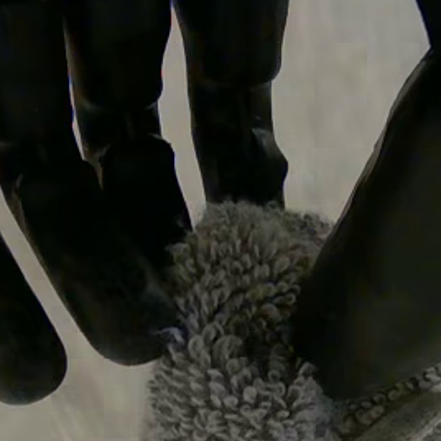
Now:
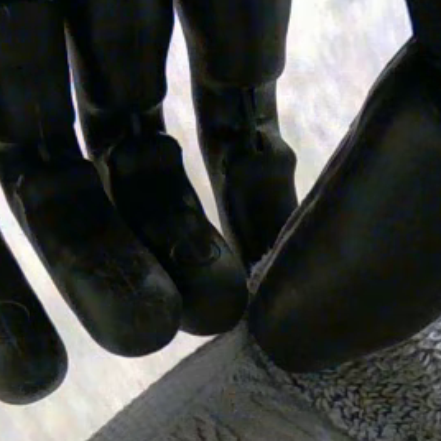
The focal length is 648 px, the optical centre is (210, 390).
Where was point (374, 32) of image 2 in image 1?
out of view
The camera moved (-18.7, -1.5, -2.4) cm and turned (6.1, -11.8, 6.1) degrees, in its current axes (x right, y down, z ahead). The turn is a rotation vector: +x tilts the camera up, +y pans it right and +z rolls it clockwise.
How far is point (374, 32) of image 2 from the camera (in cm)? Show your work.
In image 1: out of view, so can't triangulate
Depth by eye ≈ 72.8 cm
